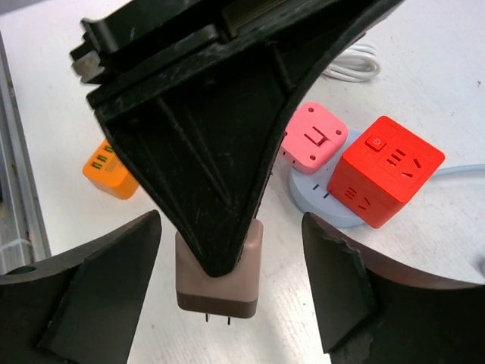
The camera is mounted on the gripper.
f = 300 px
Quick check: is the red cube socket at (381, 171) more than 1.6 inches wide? yes
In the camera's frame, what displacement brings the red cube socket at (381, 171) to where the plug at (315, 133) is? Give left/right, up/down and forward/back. left by 1.3 inches, up by 1.6 inches, forward by 2.7 inches
